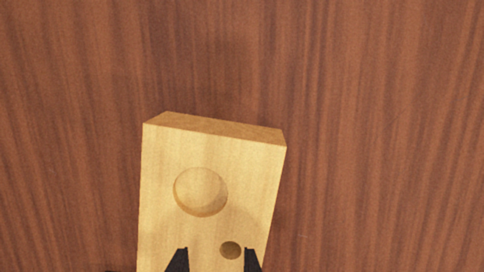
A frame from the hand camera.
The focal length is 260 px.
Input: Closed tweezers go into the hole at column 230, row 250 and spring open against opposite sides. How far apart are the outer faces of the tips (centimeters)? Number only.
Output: 1.5
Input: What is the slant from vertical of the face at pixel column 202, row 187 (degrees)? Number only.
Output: 90
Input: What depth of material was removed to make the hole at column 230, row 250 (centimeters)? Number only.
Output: 1.6
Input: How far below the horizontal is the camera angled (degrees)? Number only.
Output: 74
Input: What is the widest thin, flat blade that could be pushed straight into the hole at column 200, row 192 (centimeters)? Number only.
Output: 3.4
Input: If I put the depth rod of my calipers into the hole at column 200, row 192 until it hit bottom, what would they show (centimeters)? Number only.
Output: 0.6
